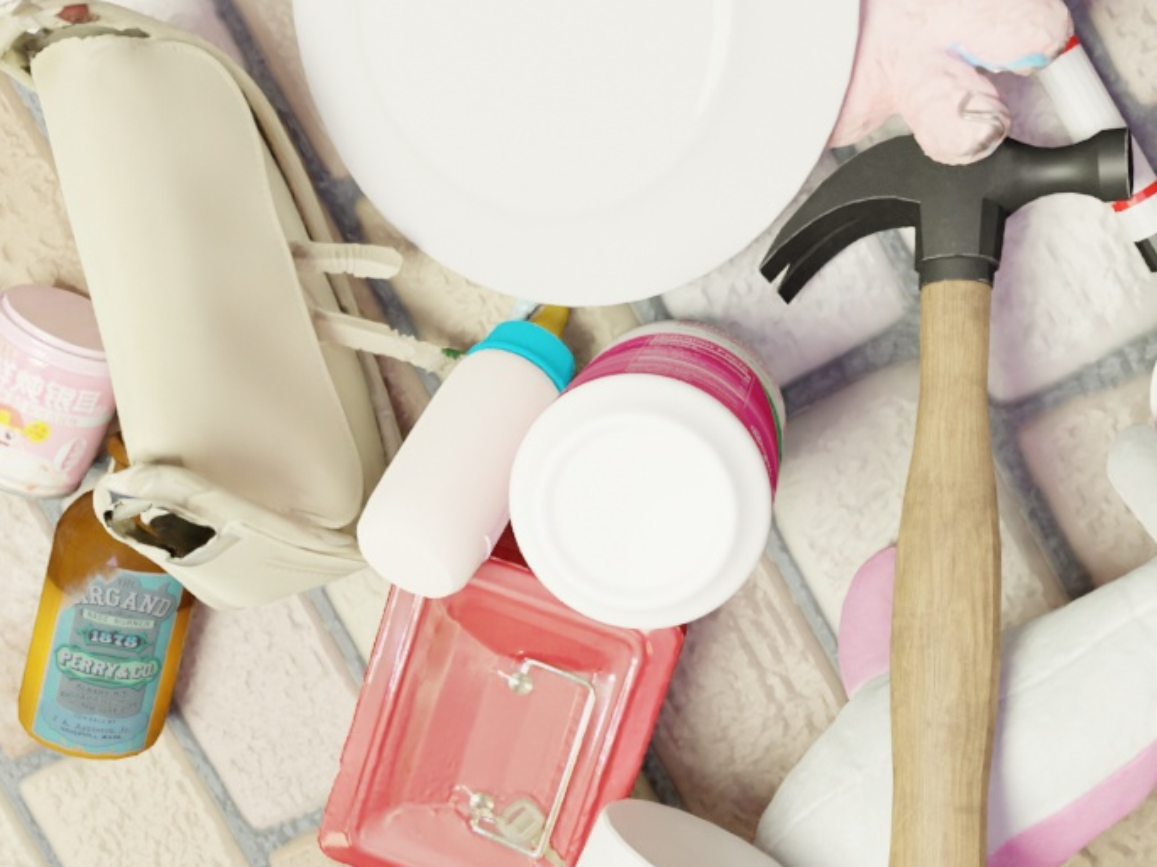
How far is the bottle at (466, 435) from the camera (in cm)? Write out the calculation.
Edges: (562, 307), (393, 586)
Real span ≈ 13.2 cm
Span in pixels = √((562 - 393)² + (586 - 307)²) = 326 px
Focal length ≈ 1550 px
Distance = focal length · real span / span in pixels = 1550 · 13.2 / 326 = 62.8 cm
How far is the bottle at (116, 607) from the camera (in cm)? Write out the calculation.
Edges: (92, 490), (37, 741)
Real span ≈ 11.7 cm
Span in pixels = √((92 - 37)² + (741 - 490)²) = 257 px
Distance = focal length · real span / span in pixels = 1550 · 11.7 / 257 = 70.6 cm
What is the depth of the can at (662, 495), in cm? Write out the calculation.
Edges: (645, 326), (645, 632)
Real span ≈ 11.6 cm
Span in pixels = 632 - 326 = 306 px
Distance = focal length · real span / span in pixels = 1550 · 11.6 / 306 = 58.8 cm
